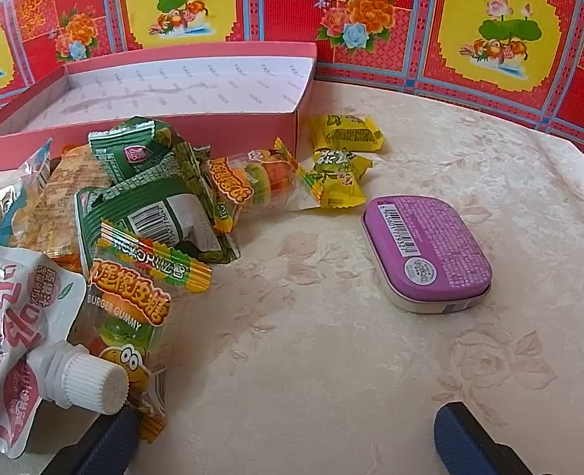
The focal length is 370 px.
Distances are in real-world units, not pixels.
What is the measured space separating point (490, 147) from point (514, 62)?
11.9cm

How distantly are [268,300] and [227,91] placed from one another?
0.727 feet

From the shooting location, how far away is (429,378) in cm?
11.7

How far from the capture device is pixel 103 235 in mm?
112

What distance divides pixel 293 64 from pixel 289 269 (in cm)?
24.9

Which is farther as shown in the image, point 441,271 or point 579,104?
point 579,104

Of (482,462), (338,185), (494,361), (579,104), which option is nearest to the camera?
(482,462)

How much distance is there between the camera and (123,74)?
343mm

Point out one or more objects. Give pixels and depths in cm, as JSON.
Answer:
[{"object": "burger gummy bag", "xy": [131, 307], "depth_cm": 10.5}, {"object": "purple tin", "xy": [428, 253], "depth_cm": 13.9}, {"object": "round table", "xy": [349, 380], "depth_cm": 11.7}, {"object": "shallow pink box", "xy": [207, 131], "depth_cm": 20.2}]

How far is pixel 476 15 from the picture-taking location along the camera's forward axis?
0.844 feet

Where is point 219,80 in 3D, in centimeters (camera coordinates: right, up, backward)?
(-6.5, 14.8, -32.1)

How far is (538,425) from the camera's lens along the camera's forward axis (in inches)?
3.94

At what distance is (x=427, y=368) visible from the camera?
12.0 centimetres

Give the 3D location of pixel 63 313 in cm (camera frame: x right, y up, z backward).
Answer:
(-7.4, -2.2, -10.3)

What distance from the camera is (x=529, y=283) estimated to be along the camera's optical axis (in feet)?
0.486

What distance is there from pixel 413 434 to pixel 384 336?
0.126 ft

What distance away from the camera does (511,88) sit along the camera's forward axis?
0.962 feet

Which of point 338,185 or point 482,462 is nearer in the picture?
point 482,462
